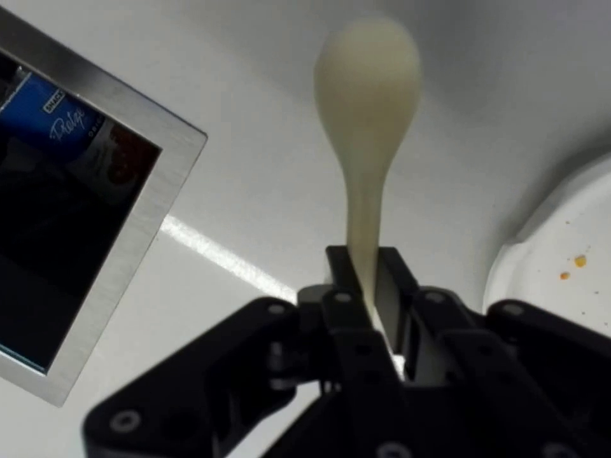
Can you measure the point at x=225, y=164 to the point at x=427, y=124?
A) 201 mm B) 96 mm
B
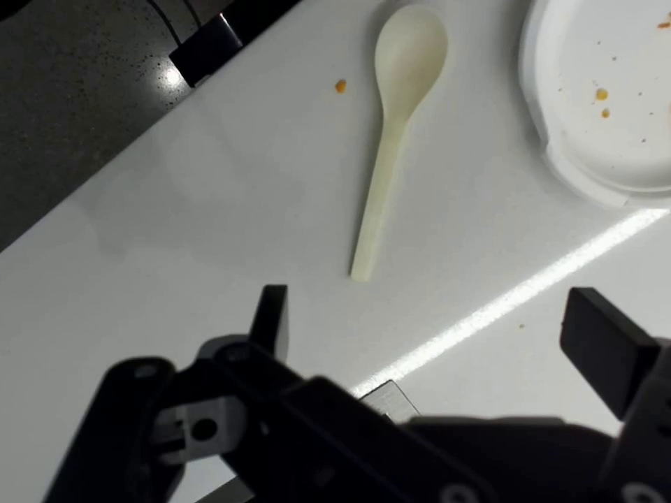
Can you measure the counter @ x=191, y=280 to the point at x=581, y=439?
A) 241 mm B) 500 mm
A
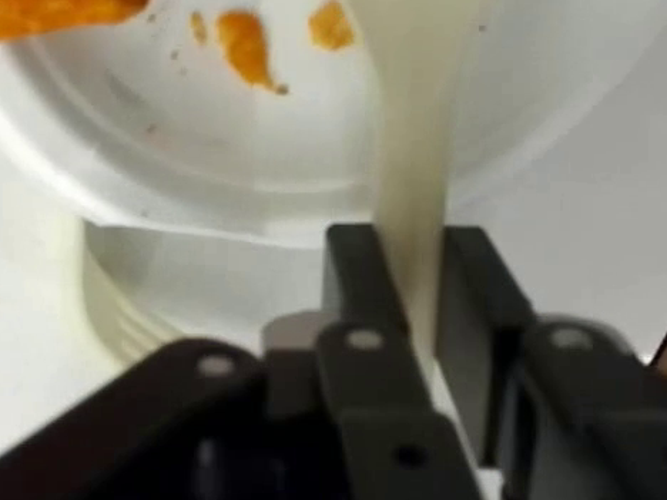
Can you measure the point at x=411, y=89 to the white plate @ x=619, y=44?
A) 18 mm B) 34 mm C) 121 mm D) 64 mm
D
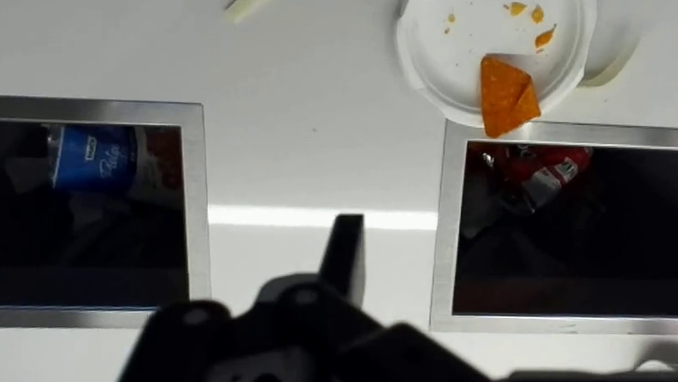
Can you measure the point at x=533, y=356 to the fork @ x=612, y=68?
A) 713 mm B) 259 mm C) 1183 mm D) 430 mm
B
